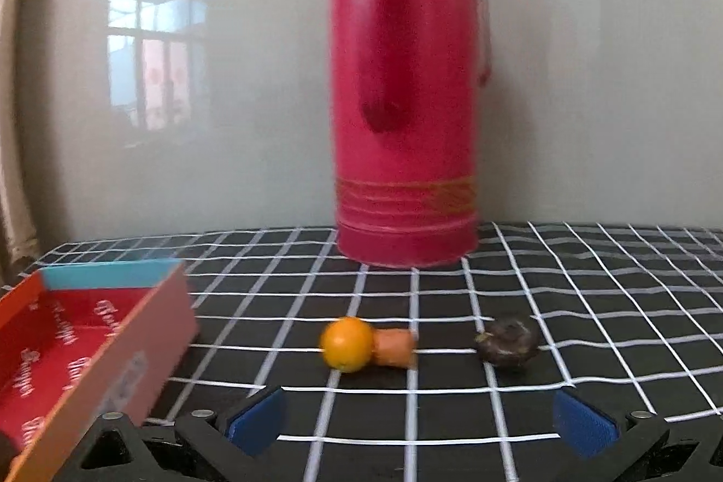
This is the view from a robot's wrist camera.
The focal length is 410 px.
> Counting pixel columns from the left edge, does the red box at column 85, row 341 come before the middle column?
Yes.
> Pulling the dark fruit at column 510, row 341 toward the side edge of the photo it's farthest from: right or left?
Left.
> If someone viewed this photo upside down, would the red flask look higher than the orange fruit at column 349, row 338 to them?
No.
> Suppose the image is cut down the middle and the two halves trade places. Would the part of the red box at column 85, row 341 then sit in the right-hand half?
Yes.
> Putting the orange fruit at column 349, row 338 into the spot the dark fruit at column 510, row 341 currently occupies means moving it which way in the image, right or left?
Right.
